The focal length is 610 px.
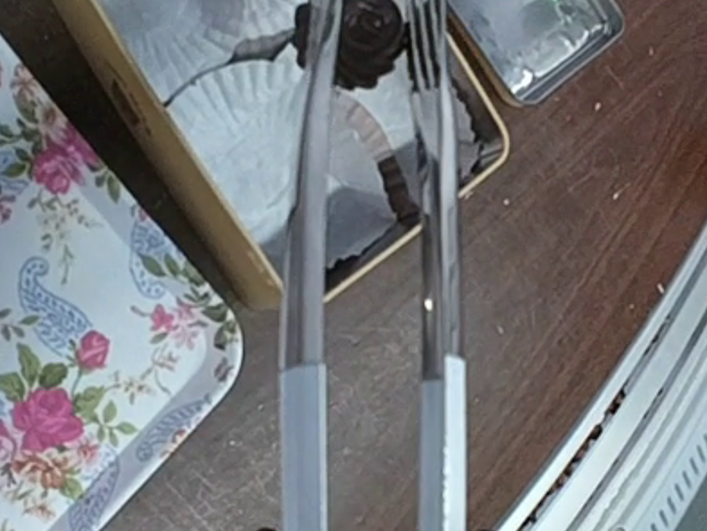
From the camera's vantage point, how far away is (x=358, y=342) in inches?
9.91

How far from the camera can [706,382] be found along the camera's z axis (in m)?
0.358

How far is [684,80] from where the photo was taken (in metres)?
0.386

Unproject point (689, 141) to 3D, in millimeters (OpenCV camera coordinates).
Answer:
(239, -87, 378)

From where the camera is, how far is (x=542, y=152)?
0.309 m

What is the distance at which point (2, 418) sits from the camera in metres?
0.184

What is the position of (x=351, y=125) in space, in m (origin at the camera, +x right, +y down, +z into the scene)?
(-0.001, -0.053, 0.225)

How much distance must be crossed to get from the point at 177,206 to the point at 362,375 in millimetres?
102

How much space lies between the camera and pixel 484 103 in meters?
0.231

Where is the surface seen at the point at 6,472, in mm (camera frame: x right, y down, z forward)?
(-123, 74, 182)

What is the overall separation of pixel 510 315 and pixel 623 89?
0.582ft

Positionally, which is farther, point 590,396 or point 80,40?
point 590,396

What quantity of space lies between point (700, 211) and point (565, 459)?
0.681 ft

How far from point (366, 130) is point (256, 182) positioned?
47 millimetres

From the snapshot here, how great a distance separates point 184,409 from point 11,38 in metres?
0.156

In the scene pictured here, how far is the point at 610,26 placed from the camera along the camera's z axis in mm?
334

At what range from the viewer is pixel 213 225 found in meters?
0.202

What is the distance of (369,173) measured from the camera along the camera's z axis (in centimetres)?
22.9

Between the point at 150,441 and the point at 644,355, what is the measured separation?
280 millimetres

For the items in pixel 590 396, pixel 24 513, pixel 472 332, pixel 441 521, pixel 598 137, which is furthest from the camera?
pixel 598 137

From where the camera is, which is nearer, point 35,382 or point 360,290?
point 35,382

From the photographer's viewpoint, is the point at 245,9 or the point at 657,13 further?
the point at 657,13

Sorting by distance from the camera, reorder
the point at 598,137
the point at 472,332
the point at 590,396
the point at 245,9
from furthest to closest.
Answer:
the point at 598,137, the point at 590,396, the point at 472,332, the point at 245,9
